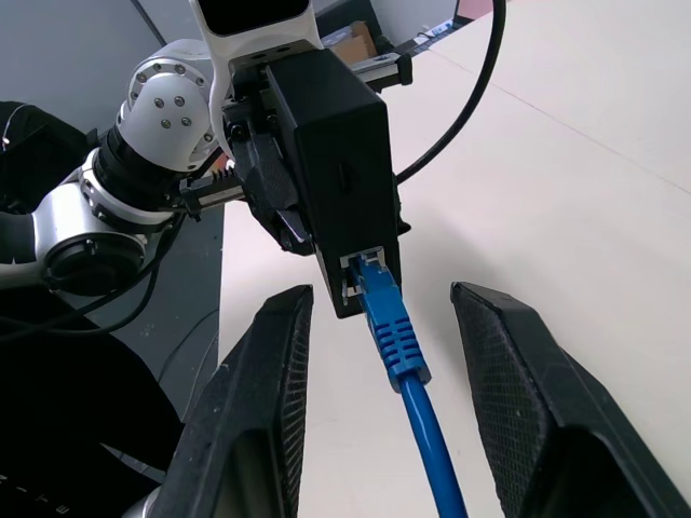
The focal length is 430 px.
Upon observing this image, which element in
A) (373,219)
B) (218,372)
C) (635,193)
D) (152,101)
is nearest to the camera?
(218,372)

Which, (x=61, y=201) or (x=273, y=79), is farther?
(x=61, y=201)

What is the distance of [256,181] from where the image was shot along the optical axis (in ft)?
0.432

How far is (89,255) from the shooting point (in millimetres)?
259

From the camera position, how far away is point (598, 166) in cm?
34.3

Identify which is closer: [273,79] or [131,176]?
[273,79]

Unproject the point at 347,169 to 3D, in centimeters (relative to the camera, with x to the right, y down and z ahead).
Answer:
(0.2, -2.2, 10.5)

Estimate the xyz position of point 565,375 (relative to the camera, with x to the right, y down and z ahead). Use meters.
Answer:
(0.033, 0.017, 0.063)

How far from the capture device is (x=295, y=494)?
0.072 metres

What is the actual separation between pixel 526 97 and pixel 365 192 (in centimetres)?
42.0

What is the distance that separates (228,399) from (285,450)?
0.011 meters

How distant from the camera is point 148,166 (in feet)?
0.797

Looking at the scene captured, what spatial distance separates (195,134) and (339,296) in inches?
5.79

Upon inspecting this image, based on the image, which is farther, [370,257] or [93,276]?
[93,276]

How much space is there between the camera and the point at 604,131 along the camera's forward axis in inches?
14.54

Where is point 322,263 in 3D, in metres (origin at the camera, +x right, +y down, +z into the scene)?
(-0.005, 0.002, 0.128)

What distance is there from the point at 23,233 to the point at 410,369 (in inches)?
10.84

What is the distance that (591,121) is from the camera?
0.385 m

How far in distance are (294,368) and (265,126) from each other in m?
0.100

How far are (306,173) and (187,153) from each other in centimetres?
15.8

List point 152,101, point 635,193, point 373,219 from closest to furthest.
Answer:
point 373,219 → point 152,101 → point 635,193

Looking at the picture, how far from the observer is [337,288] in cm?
12.7

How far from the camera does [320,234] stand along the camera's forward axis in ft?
0.373
